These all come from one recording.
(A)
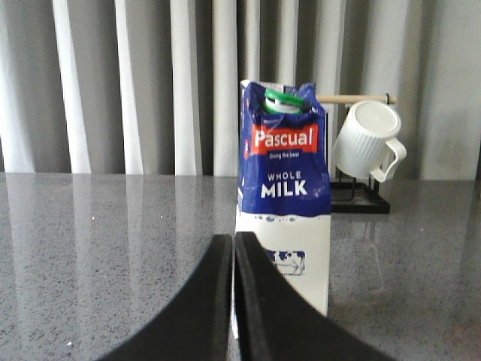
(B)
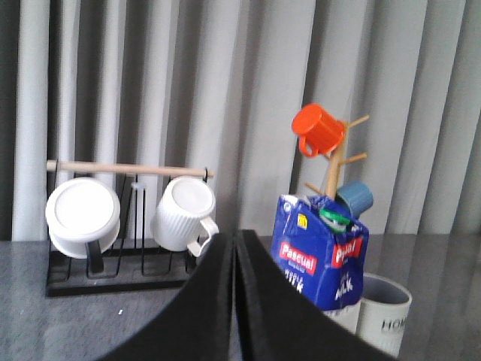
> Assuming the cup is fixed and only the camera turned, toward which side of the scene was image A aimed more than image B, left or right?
left
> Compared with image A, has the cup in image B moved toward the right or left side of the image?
left
